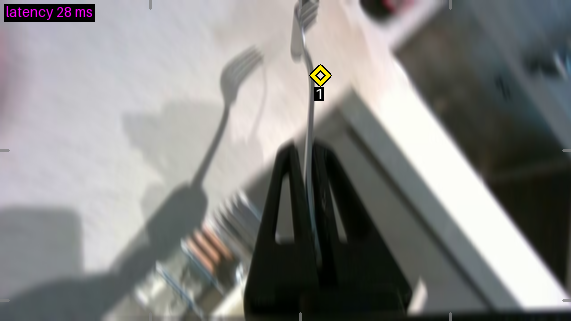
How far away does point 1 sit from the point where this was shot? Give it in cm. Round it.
30 centimetres
